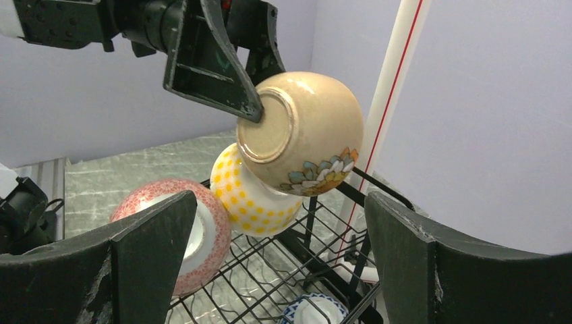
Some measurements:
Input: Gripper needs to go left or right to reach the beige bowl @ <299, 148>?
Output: right
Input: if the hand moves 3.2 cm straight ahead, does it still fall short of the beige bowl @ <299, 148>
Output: yep
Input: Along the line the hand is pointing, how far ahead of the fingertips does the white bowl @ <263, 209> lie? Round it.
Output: 8 cm
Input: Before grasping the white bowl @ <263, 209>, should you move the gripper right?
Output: nope
